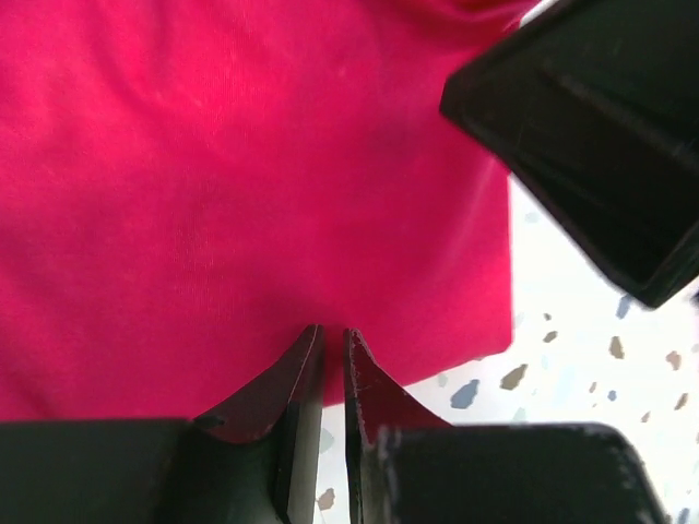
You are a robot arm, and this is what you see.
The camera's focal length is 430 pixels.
Compute the depth difference, pixel x=338, y=413 minus pixel x=243, y=106. Answer in centimeters. Number only.
4.9
Pixel x=280, y=158 is how far from the camera? Answer in centimeters. Number only.
14.6
What is the distance between the camera and pixel x=69, y=321? Answer in centimeters. Number only.
12.8
How far away does pixel x=245, y=133 sit from the point where this was shot? Answer in centimeters. Number only.
14.0
Judging from the image, how far is pixel x=369, y=85 from pixel x=338, y=413? Answer in centimeters. Number only.
13.5
What distance is pixel x=352, y=82 from the camera at? Answer in centimeters. Number only.
14.9
How far does the camera sit from pixel x=369, y=85? Answer in centimeters. Number only.
15.1
